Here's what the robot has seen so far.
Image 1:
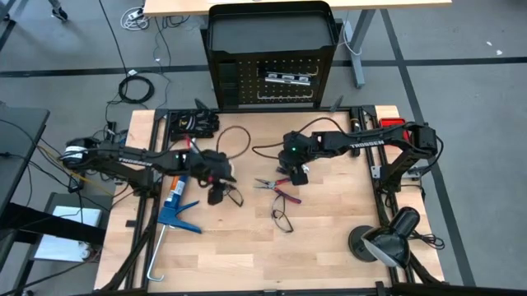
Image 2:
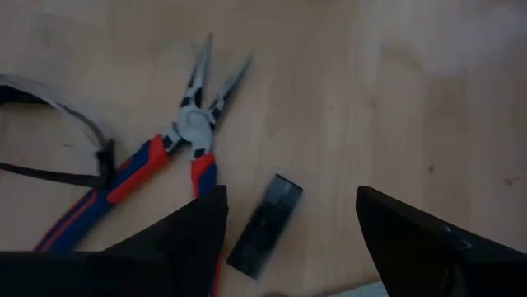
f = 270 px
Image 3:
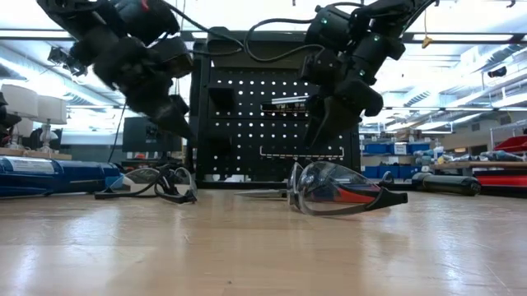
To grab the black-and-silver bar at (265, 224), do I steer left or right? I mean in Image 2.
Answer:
Left.
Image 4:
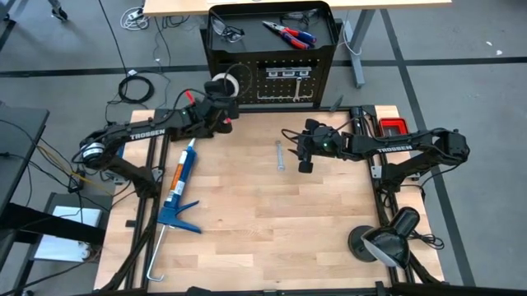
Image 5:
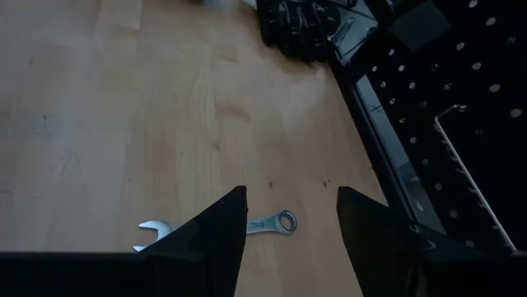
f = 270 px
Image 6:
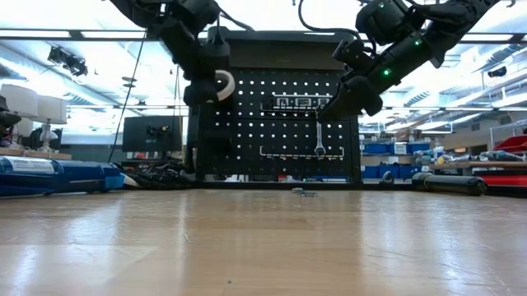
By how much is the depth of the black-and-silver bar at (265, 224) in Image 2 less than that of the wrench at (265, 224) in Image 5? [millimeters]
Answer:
84 mm.
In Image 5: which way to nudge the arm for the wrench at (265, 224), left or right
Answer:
Left.
